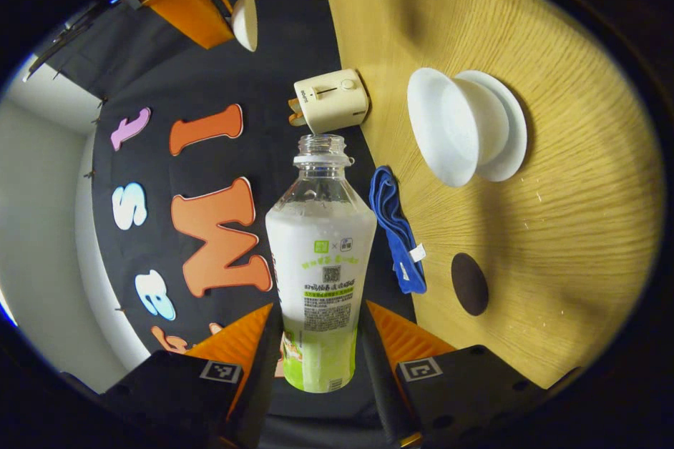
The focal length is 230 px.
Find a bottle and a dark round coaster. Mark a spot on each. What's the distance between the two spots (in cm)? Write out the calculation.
Bottle: at (322, 221), depth ~ 9.4 cm
Dark round coaster: at (469, 280), depth ~ 21.7 cm
Offset across the image ~ 20.4 cm
Depth offset = 21.7 - 9.4 = 12.3 cm
Total distance = sqrt(offset across the image**2 + depth offset**2) = sqrt(20.4**2 + 12.3**2) = 23.8 cm
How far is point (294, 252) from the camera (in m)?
0.10
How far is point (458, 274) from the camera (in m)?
0.25
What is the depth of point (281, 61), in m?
0.66
